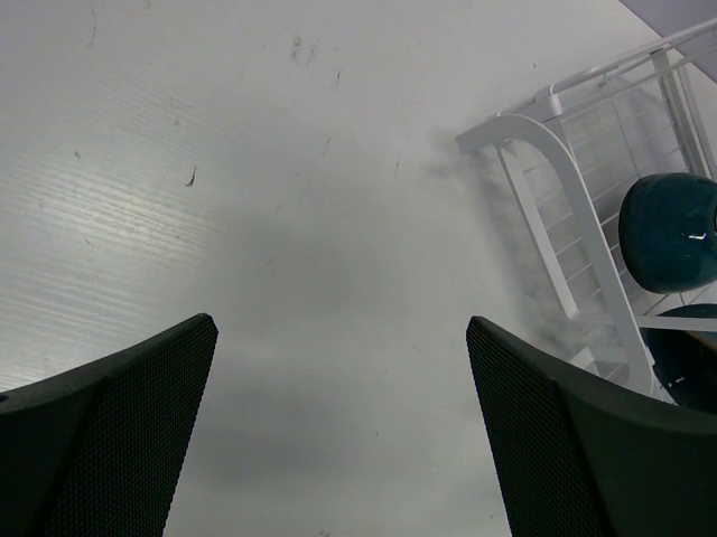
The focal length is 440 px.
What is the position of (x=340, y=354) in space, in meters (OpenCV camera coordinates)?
(-0.013, 0.065, 0.346)

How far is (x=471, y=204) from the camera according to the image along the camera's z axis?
406 mm

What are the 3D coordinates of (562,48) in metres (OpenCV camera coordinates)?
(0.222, -0.240, 0.466)

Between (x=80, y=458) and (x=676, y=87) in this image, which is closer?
(x=80, y=458)

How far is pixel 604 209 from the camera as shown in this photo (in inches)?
19.08

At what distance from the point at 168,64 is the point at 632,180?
19.70 inches

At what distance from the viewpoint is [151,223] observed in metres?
0.292

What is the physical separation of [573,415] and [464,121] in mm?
373

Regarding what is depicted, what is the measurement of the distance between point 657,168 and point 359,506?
514mm

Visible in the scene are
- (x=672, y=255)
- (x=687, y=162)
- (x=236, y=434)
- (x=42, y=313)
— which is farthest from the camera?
(x=687, y=162)

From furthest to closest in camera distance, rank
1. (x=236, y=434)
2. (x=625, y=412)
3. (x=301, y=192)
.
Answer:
1. (x=301, y=192)
2. (x=236, y=434)
3. (x=625, y=412)

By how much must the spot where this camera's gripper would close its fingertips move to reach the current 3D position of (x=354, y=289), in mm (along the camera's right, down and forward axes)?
(4, -3, 203)

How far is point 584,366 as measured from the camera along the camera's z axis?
0.377 metres

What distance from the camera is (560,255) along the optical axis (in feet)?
1.488

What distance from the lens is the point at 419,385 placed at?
14.78 inches

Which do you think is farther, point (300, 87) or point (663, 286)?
point (663, 286)

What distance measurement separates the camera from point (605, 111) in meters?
0.491

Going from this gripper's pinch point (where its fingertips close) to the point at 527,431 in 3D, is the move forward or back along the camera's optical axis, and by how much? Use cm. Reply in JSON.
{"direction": "back", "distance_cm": 5.1}

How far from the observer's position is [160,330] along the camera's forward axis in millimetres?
291

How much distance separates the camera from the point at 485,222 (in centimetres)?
41.3

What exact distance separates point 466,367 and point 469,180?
172mm

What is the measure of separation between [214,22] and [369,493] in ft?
1.242

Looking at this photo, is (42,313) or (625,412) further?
(42,313)

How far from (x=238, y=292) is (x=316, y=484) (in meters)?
0.159

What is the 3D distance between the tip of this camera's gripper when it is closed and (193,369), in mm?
48

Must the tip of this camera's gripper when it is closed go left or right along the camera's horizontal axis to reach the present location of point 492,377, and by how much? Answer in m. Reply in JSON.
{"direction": "right", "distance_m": 0.044}

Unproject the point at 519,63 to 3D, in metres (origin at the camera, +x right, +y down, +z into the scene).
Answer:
(0.164, -0.210, 0.439)
